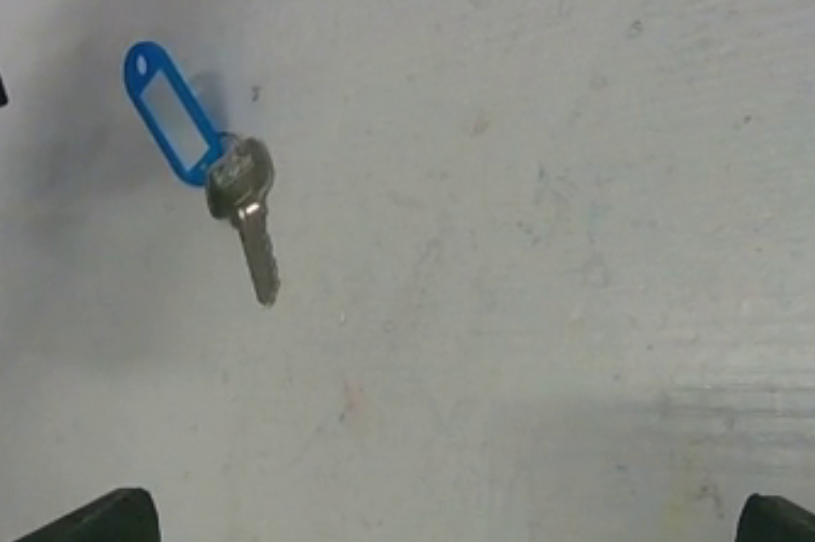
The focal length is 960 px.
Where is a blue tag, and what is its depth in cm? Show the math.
Position in the image: (186, 135)
Endpoints: (130, 50), (206, 166)
Apparent size = √((206 - 130)² + (166 - 50)²) = 139 px
Physical size ≈ 4.5 cm
Depth = focal length · physical size / apparent size = 960 · 4.5 / 139 = 31.1 cm
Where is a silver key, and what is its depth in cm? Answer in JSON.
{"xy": [240, 179], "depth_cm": 28.5}
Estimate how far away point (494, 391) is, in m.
0.219
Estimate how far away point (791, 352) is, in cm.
17.6
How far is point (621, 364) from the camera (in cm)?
19.9
